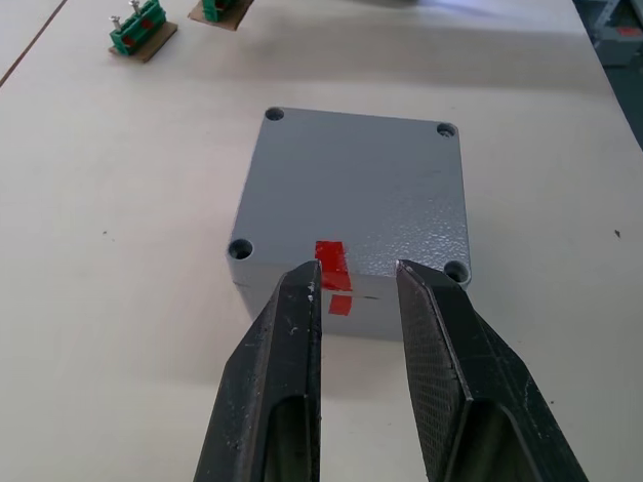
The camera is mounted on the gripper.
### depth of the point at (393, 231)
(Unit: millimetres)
135 millimeters

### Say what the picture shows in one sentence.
The picture shows a pair of black gripper fingers in front of a grey box marked with red tape on a light-coloured table.

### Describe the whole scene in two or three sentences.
A grey square box with holes at its corners and red tape on its front edge sits on a pale tabletop, with two dark gripper fingers reaching toward it from the bottom of the view. Near the top left are two small green items on brown bases, one of them with what look like silver screws sticking out. Past the right edge of the table is a darker area with some grey objects.

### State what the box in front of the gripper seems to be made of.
Painted metal, it seems

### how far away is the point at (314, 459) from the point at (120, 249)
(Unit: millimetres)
170 millimeters

